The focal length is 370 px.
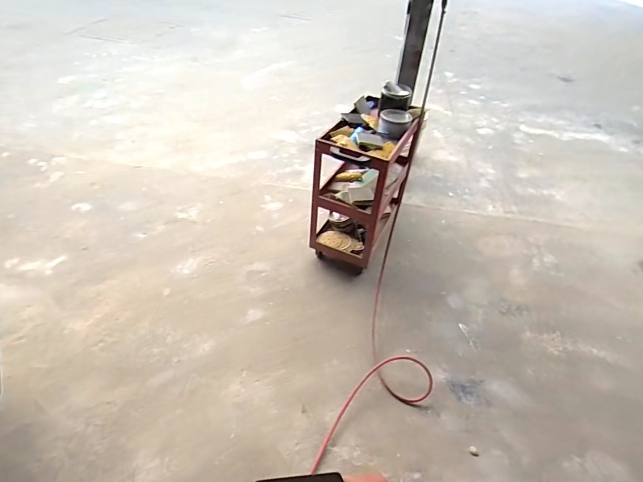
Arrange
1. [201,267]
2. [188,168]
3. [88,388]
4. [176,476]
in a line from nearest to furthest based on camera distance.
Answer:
[176,476] → [88,388] → [201,267] → [188,168]

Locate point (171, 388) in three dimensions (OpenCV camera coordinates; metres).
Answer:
(-0.597, 0.588, 1.487)

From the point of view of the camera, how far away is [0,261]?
1833mm

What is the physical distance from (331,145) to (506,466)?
1372 mm

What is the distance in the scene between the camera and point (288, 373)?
5.057ft

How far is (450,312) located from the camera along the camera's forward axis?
1.781 meters

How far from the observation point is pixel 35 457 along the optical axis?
1.277m

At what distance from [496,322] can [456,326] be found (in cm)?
18.6

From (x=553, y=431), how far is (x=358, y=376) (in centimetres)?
76.1

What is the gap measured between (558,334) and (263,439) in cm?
139.6

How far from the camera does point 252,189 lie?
2.404m

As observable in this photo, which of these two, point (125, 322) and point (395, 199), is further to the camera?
point (395, 199)

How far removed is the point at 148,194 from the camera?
2324 mm

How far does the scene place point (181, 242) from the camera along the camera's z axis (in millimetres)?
2032

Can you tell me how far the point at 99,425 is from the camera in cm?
138.7

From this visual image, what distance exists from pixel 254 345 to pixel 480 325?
1038 millimetres

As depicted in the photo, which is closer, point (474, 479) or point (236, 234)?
point (474, 479)

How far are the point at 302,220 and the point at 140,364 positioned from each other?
1.117 meters

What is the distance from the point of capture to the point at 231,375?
1544 mm

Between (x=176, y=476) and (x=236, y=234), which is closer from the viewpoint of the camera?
(x=176, y=476)

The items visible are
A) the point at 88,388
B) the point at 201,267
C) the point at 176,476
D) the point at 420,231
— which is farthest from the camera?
the point at 420,231

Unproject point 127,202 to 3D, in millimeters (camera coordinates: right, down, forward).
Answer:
(-1179, -237, 2282)

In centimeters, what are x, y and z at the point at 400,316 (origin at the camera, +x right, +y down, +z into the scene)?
(37.1, 35.4, 174.6)
